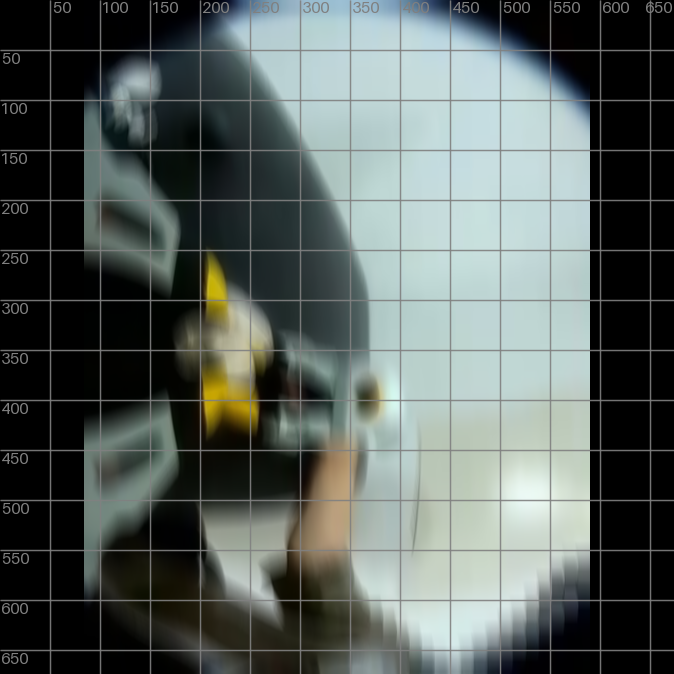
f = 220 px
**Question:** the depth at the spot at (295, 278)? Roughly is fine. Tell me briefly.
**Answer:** 31 centimetres or so.

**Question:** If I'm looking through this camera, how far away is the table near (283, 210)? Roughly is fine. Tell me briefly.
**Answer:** Somewhere near 29 centimetres.

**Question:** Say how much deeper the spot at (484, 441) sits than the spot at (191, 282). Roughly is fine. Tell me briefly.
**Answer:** Something like 39 centimetres.

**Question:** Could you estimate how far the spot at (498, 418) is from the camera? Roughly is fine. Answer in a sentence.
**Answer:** It's about 47 centimetres away.

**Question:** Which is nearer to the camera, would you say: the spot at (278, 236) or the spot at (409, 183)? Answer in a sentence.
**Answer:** It looks like the spot at (278, 236) is nearer.

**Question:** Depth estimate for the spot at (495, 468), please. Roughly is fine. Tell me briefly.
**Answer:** Maybe 40 centimetres.

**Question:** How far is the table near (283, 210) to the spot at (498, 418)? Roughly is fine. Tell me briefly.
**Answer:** About 70 centimetres apart.

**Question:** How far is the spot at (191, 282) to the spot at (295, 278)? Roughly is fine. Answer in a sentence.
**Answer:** That's roughly 24 centimetres.

